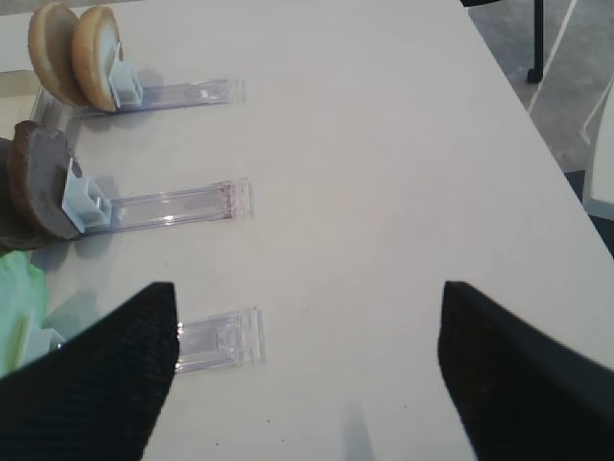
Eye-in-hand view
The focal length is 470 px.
Could you estimate how far the surface at (361, 73) is from the camera? Roughly is fine.

51cm

What's the distance between the surface at (361, 73) and the surface at (337, 149)? Roughly is fine.

11cm

Is the surface at (555, 301) less than 20cm out from the lens?

No

